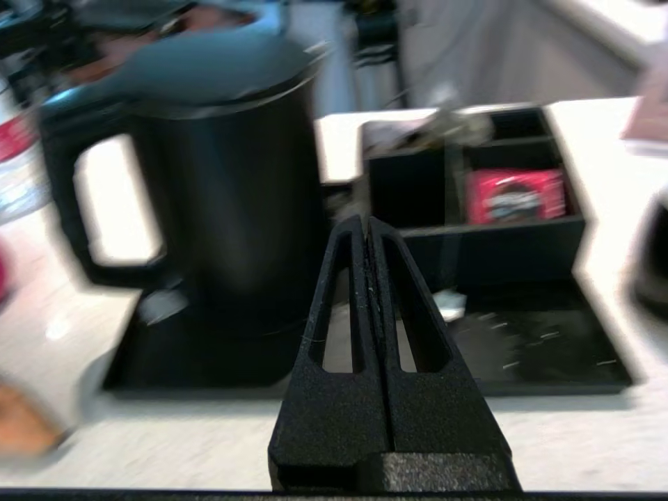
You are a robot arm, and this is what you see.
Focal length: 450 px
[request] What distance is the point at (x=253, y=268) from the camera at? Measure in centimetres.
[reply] 32.2
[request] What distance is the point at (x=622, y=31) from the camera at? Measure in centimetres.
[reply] 82.7
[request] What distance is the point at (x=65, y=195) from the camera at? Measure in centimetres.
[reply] 25.1
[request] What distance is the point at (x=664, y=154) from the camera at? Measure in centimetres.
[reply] 50.2
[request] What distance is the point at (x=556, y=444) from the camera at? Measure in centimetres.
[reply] 28.7
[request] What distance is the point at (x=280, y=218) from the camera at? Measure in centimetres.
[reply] 30.4
